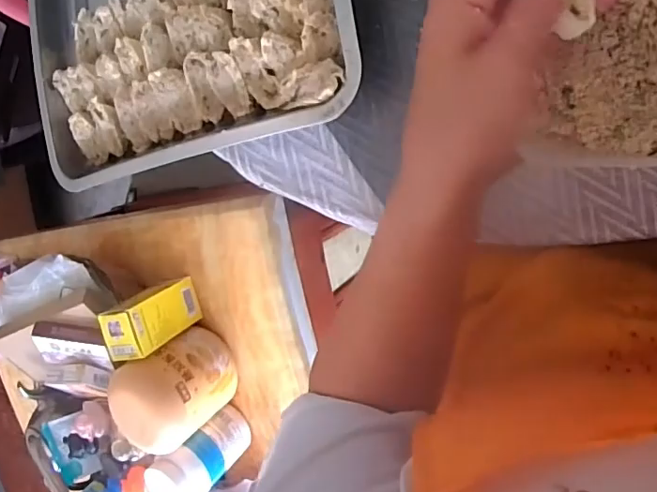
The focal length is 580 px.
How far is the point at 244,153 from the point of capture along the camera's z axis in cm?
46.9

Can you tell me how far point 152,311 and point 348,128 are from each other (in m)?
0.335

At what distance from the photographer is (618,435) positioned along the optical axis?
17.9cm

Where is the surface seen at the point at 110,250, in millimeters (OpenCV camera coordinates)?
(-308, 7, 765)

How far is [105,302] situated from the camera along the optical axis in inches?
25.76

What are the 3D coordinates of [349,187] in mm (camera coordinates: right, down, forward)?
(16, -44, 440)

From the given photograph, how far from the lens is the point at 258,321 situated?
27.07 inches

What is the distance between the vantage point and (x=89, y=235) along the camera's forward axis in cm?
78.6

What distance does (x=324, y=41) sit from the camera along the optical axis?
383 millimetres

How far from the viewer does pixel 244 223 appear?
0.663 metres

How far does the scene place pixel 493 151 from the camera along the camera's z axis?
0.234m

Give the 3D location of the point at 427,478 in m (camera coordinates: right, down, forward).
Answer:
(0.036, 0.096, 0.223)

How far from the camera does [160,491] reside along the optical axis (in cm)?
62.4
